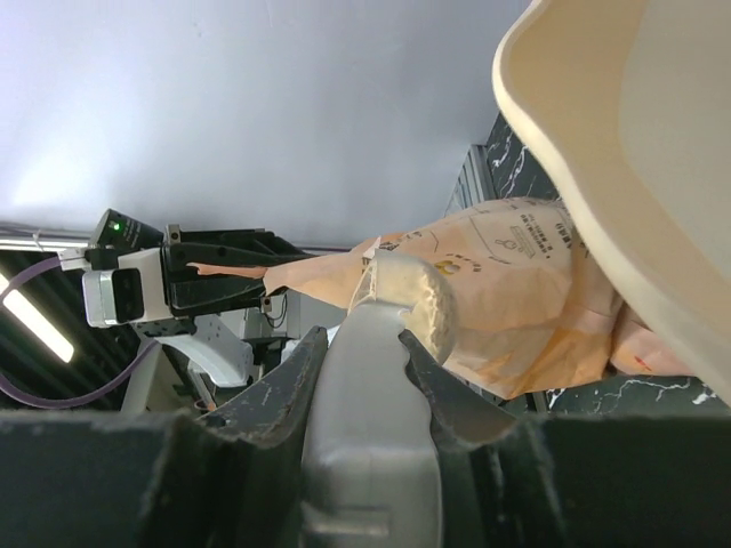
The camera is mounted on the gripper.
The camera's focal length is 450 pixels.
Operator: What's the camera depth reading for the surface at column 609, row 273? Reply in plain English.
Robot: Along the camera's viewing axis, the surface at column 609, row 273 is 5.6 inches out.
Operator: Compute the depth of the surface at column 712, row 109 in camera coordinates. Reply in plain English.
Robot: The surface at column 712, row 109 sits 8.9 inches from the camera.
Operator: Which is farther from the spot the photo was taken from, the surface at column 473, row 259 or the surface at column 685, row 331? Reply in plain English.
Robot: Of the surface at column 473, row 259 and the surface at column 685, row 331, the more remote from the camera is the surface at column 473, row 259.
Operator: Is it the case that the surface at column 64, row 23 lies farther from the camera than the surface at column 645, row 85? Yes or no?
Robot: Yes
Operator: Would you say the surface at column 340, row 392 lies more than 6 inches from where the camera is? Yes or no?
Robot: No
Operator: For the log: distance between the surface at column 340, row 392 and the surface at column 645, row 85? Reply in plain English.
Robot: The actual distance between the surface at column 340, row 392 and the surface at column 645, row 85 is close to 9.3 inches.
Operator: Length of the straight line joining the surface at column 685, row 331 and the surface at column 609, row 273? Reply in plain English.
Robot: The direct distance between the surface at column 685, row 331 and the surface at column 609, row 273 works out to 1.2 inches.
